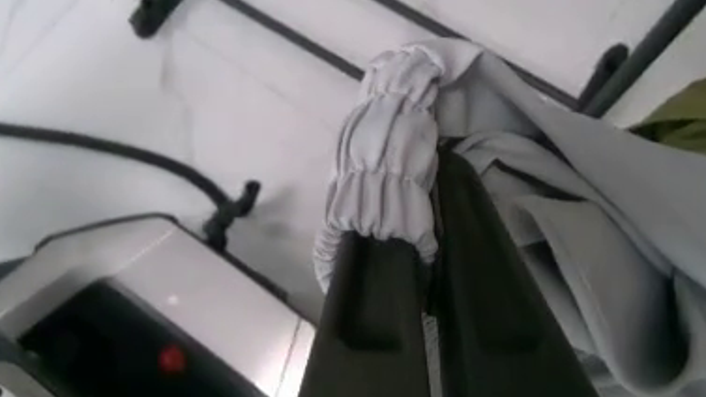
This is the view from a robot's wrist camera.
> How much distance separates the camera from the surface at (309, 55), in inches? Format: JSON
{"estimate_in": 41.0}
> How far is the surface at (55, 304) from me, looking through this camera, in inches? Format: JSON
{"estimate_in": 26.6}
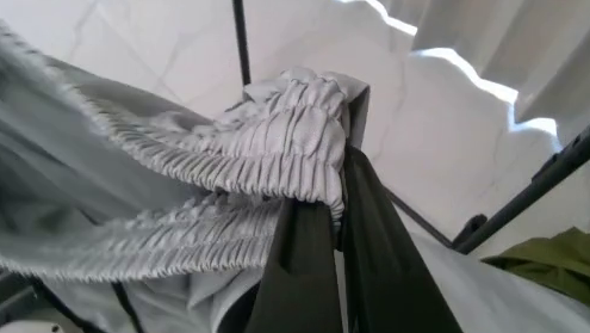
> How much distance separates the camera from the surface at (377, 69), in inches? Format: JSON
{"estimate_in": 52.2}
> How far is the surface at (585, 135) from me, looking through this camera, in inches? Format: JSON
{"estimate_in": 19.1}
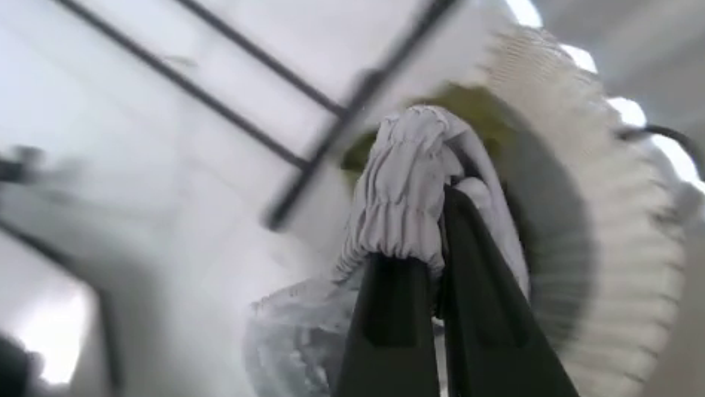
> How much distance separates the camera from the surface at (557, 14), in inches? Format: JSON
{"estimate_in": 46.0}
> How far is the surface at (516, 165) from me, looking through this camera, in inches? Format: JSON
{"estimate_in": 34.0}
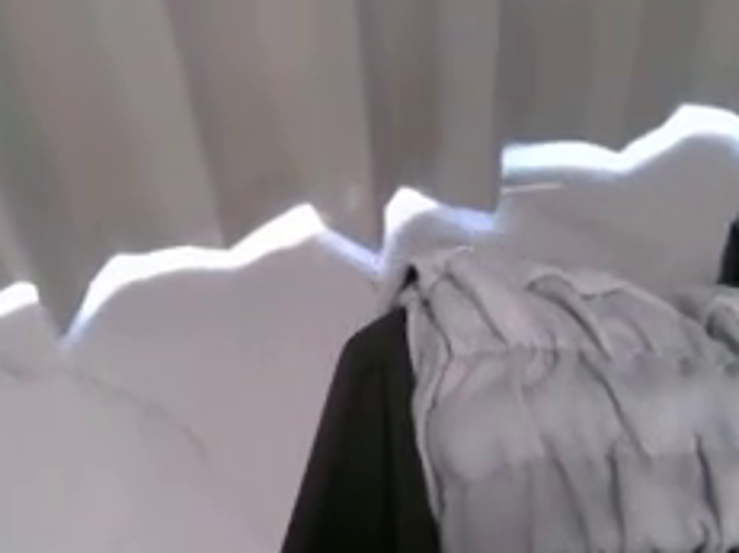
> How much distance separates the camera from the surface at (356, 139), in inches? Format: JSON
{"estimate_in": 51.0}
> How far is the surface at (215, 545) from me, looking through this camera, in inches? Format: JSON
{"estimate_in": 44.1}
